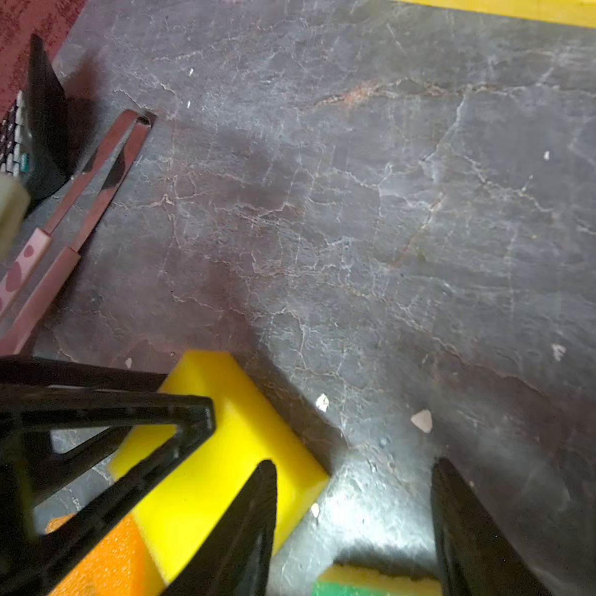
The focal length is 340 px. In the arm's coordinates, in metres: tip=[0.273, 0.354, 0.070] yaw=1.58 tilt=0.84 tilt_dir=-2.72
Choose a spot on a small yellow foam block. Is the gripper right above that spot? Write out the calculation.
Small yellow foam block: pixel (180, 512)
Where the gripper would land: (397, 450)
Gap right in the picture ~ -0.088 m
Gap up in the picture ~ -0.023 m
Picture right, in the arm's axes = (cos(yaw), sin(yaw)) = (cos(1.58), sin(1.58)) = (-0.009, 1.000)
Picture up, in the arm's axes = (-sin(yaw), cos(yaw)) = (-1.000, -0.009)
Move = gap right * picture right + gap up * picture up = -0.088 * (-0.009, 1.000) + (-0.023) * (-1.000, -0.009) = (0.024, -0.088) m
Target = tip + move = (0.273, 0.354) + (0.024, -0.088) = (0.297, 0.266) m
Distance to move = sqrt(0.024**2 + (-0.088)**2) = 0.091 m
Lined up (within 0.02 m)? 0.091 >= 0.02, so no
